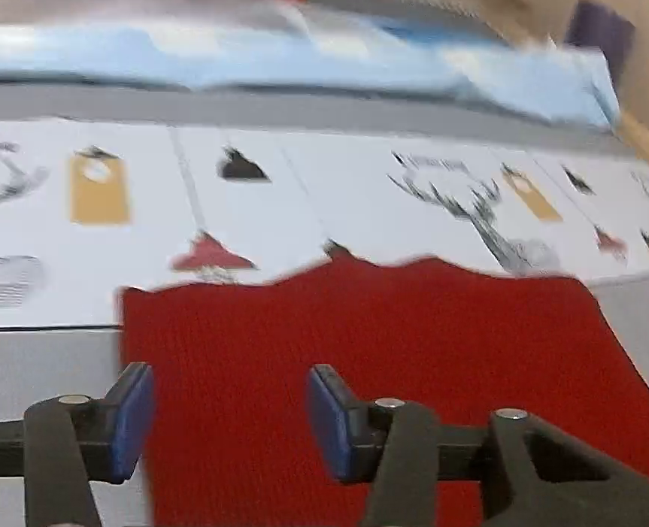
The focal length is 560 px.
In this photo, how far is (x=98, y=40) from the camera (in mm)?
746

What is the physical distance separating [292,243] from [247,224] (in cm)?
5.1

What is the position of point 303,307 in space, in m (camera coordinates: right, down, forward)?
(-0.019, 0.040, 0.507)

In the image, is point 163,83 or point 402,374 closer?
point 402,374

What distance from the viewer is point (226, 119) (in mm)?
722

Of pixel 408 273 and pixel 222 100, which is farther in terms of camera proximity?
pixel 222 100

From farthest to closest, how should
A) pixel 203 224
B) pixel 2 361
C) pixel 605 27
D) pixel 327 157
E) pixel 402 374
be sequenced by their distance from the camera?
pixel 605 27 > pixel 327 157 > pixel 203 224 > pixel 402 374 > pixel 2 361

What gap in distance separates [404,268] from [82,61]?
523mm

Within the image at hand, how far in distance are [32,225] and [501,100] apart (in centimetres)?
88.1

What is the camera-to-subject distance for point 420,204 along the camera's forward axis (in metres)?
0.707

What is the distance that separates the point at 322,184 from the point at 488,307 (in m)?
0.244

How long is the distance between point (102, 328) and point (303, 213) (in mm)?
267

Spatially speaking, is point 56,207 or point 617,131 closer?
point 56,207

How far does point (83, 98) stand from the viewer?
0.665 meters

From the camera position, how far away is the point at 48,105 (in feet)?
2.062

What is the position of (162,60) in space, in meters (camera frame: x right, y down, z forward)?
(-0.233, -0.301, 0.772)

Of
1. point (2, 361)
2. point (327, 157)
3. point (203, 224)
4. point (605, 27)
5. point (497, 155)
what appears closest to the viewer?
point (2, 361)

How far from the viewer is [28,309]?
0.414 m

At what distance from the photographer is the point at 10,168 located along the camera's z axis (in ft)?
1.721

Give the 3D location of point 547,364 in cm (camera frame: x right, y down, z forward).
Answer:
(23.2, 10.3, 54.5)

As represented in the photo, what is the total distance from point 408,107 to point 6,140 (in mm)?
634

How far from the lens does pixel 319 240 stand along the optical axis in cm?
59.4

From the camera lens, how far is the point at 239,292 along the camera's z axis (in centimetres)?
49.9
